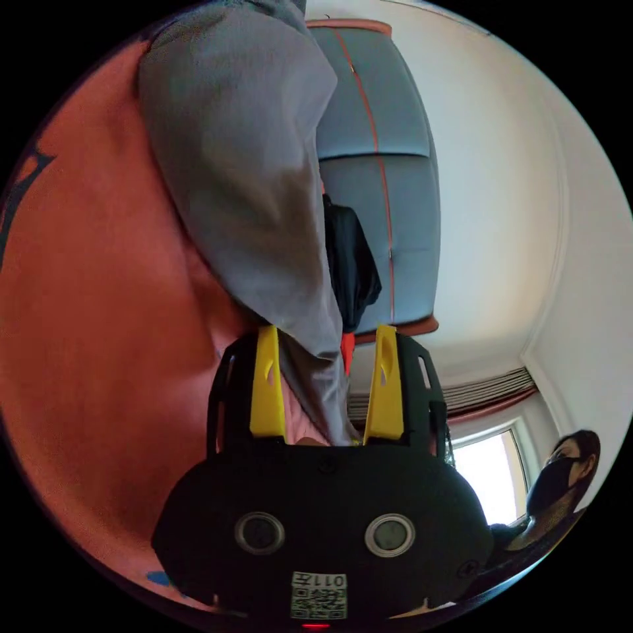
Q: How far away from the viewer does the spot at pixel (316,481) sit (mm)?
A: 41
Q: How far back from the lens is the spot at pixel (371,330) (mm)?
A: 1223
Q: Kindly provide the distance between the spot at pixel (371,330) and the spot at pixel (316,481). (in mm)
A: 1233
